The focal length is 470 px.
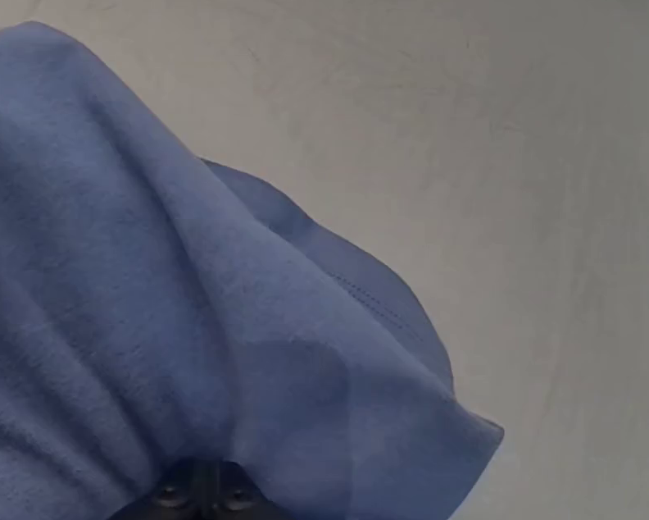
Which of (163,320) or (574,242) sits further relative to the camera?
(574,242)

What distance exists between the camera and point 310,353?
0.350 feet

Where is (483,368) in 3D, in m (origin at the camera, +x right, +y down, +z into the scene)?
(0.057, 0.037, 0.158)

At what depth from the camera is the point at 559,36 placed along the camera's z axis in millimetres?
351

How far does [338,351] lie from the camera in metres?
0.108

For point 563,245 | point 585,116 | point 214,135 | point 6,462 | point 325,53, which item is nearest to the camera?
point 6,462

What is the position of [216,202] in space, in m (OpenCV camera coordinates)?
(-0.027, -0.015, 0.115)

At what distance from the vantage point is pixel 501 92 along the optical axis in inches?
10.28

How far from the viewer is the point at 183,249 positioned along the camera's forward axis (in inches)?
4.45

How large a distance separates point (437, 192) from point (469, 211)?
0.016 m

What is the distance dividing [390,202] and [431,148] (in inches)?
1.78

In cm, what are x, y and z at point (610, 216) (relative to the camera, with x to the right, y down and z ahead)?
(15.7, -2.4, 22.8)

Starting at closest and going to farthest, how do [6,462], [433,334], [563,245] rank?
1. [6,462]
2. [433,334]
3. [563,245]

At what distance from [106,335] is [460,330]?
118 millimetres

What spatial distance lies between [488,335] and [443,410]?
0.062 m

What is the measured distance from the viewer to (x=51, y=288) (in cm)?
10.0

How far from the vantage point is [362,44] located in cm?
24.9

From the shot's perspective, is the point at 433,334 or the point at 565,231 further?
the point at 565,231

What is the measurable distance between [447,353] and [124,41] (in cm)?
20.7

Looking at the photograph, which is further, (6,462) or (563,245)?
(563,245)

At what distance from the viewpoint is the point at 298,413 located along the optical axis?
0.106 m

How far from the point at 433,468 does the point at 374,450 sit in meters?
0.019

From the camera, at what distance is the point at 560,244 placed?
20.4cm
